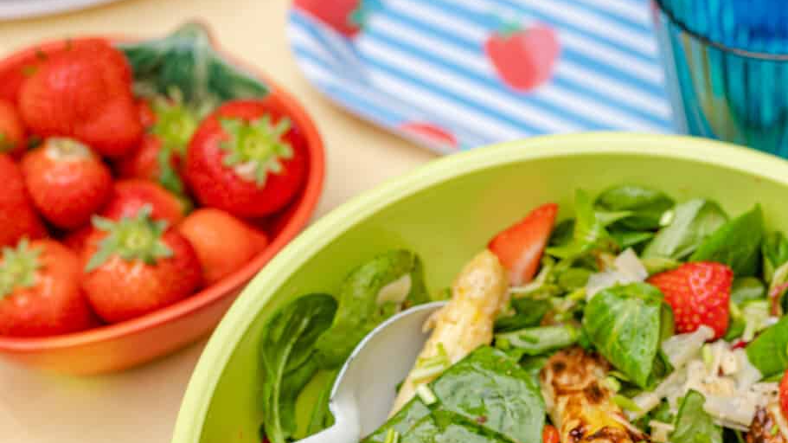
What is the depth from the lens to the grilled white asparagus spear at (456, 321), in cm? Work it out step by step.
Opposite edges: (493, 253), (395, 412)
Physical size across the view ≈ 5.8 cm
Size in pixels = √((493 − 395)² + (412 − 253)²) = 187 px
Focal length ≈ 2580 px
Depth = focal length × physical size / size in pixels = 2580 × 5.8 / 187 = 80.0 cm
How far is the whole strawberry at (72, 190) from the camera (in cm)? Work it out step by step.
Opposite edges: (30, 151), (87, 223)
Physical size across the view ≈ 3.2 cm
Size in pixels = √((87 − 30)² + (223 − 151)²) = 92 px
Depth = focal length × physical size / size in pixels = 2580 × 3.2 / 92 = 89.7 cm
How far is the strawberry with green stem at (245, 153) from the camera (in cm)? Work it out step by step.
Opposite edges: (183, 161), (308, 161)
Physical size across the view ≈ 4.3 cm
Size in pixels = 308 − 183 = 125 px
Depth = focal length × physical size / size in pixels = 2580 × 4.3 / 125 = 88.8 cm
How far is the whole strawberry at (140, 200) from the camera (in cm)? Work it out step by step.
Opposite edges: (107, 207), (186, 214)
Physical size across the view ≈ 2.8 cm
Size in pixels = √((186 − 107)² + (214 − 207)²) = 79 px
Depth = focal length × physical size / size in pixels = 2580 × 2.8 / 79 = 91.4 cm
